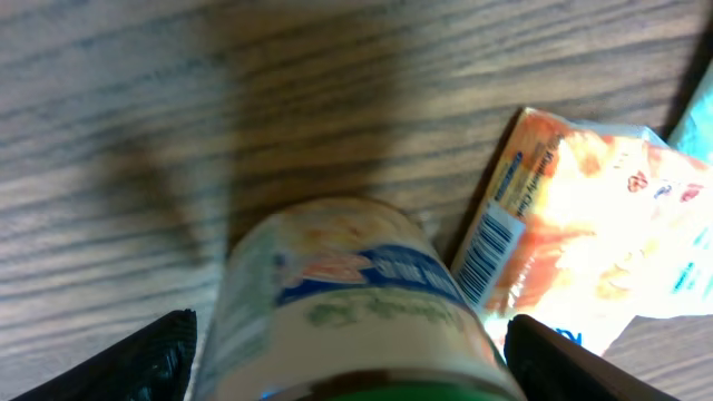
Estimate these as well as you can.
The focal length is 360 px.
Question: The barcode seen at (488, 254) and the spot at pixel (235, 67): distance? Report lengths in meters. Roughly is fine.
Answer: 0.08 meters

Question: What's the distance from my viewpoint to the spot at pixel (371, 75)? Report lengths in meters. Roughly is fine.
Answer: 0.09 meters

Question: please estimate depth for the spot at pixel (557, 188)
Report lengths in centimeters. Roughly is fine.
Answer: 9 centimeters

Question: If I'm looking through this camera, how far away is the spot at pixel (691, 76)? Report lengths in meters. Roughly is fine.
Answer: 0.11 meters

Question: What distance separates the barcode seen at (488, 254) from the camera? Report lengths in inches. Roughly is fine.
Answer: 4 inches

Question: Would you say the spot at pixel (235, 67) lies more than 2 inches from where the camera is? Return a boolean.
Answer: True

